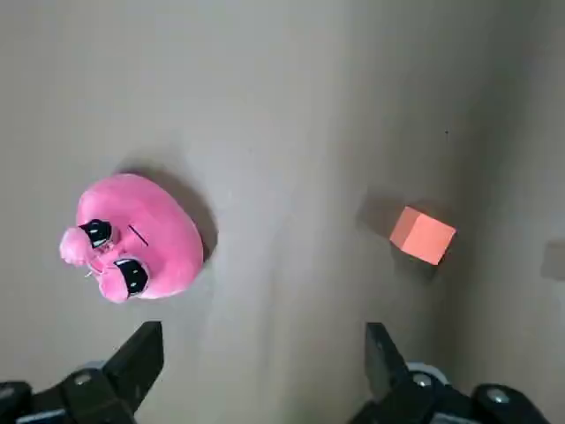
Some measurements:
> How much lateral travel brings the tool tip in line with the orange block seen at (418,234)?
right: 19.8 centimeters
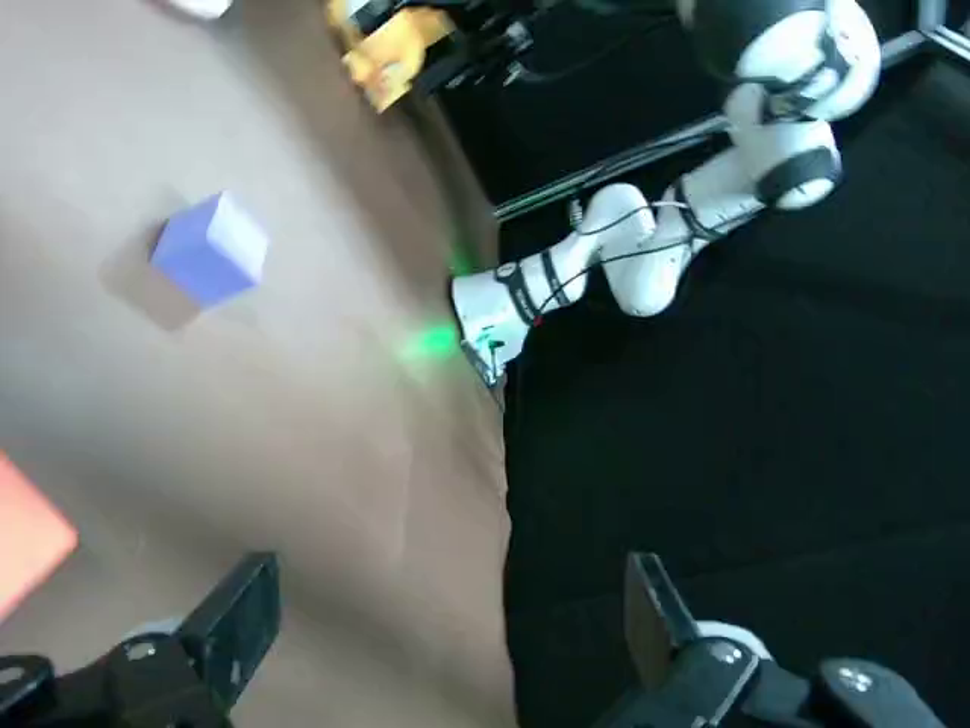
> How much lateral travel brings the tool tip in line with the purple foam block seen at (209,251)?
left: 21.3 centimeters
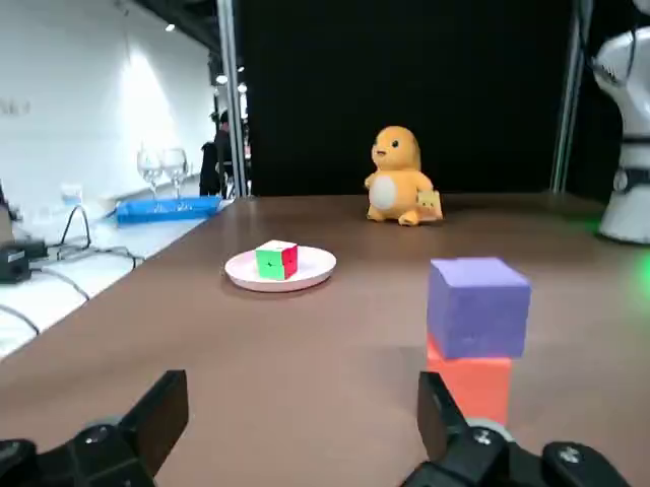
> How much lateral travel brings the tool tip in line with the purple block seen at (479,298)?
right: 11.6 centimeters
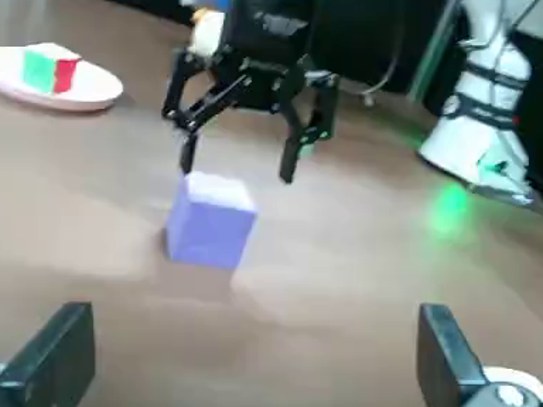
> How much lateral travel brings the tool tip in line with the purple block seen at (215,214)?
left: 5.6 centimeters
